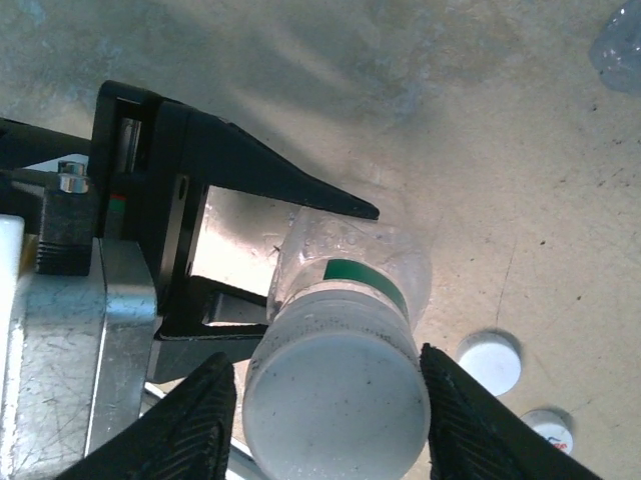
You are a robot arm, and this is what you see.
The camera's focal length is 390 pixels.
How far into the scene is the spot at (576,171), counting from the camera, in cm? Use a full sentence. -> The spot at (576,171) lies at roughly 22.1 centimeters from the camera.
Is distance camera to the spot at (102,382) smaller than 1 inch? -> no
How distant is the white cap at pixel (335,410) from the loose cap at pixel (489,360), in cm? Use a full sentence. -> Taking depth into account, the loose cap at pixel (489,360) and the white cap at pixel (335,410) are 19.6 centimeters apart.
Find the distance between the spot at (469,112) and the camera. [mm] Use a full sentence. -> Measured from the camera, the spot at (469,112) is 219 millimeters away.
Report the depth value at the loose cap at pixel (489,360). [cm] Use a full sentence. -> The estimated depth of the loose cap at pixel (489,360) from the camera is 24.4 centimeters.
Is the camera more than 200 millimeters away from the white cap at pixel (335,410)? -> no
